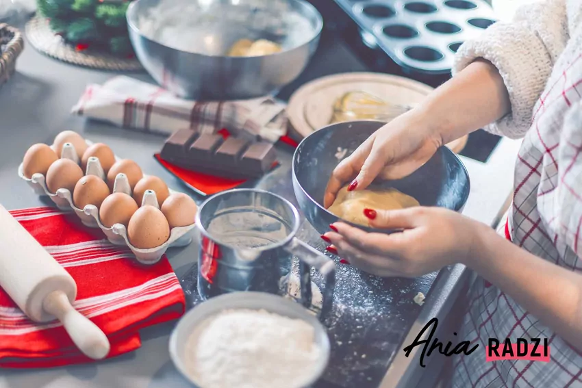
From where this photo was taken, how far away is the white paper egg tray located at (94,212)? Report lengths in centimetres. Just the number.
104.7
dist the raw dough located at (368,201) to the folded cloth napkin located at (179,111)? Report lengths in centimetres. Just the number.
38.1
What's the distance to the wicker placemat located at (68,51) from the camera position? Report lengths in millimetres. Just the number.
1464
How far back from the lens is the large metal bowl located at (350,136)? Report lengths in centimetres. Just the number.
115.6
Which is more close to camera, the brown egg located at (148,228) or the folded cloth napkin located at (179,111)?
brown egg
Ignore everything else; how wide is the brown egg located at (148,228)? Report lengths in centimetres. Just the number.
5.0
